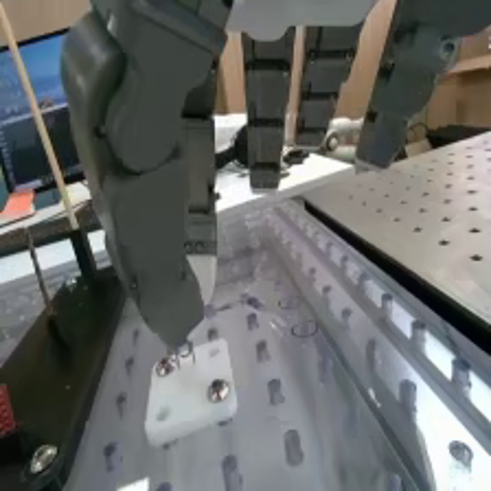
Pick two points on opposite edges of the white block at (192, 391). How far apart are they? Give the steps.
Real size ≈ 4.0 cm
Opposite edges: (148, 399), (232, 384)
Size in pixels = √((232 - 148)² + (399 - 384)²) = 85 px
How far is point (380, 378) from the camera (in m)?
0.132
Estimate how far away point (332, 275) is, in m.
0.208
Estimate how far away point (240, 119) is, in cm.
103.4
